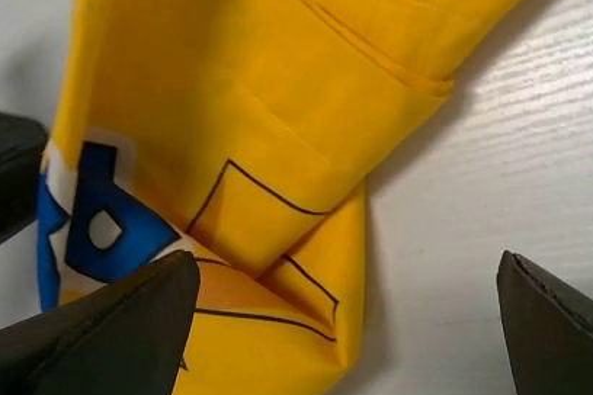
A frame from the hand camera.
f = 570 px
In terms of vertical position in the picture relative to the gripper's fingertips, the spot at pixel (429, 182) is further up.
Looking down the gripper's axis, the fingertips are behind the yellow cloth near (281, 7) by 0.10 m.
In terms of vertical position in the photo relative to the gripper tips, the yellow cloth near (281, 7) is further up.
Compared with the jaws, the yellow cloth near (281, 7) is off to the left.
